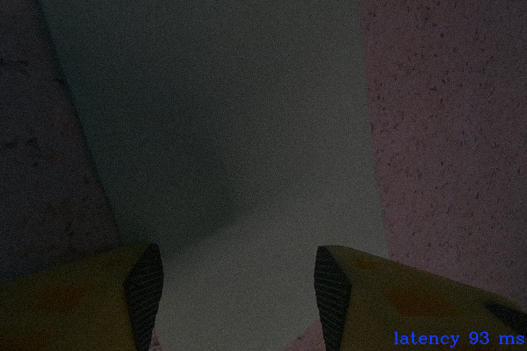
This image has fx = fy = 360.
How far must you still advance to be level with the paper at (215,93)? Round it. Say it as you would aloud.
two centimetres

